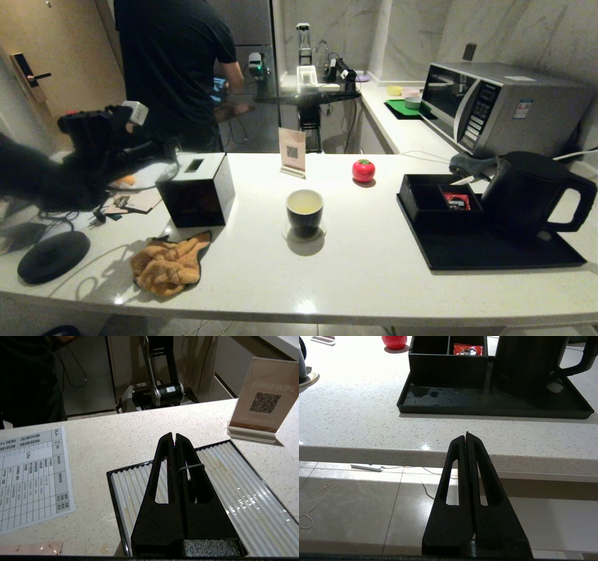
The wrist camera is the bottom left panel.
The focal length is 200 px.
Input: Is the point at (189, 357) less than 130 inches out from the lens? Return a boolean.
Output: true
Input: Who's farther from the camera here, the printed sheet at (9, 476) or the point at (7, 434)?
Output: The point at (7, 434) is further away.
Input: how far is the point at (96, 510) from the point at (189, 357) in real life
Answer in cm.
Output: About 167.0 centimetres.
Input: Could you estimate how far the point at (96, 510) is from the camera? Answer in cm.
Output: That's 31.6 centimetres.
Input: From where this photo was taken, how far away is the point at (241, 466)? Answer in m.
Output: 0.191 metres or so.
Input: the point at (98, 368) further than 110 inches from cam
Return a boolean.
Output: false
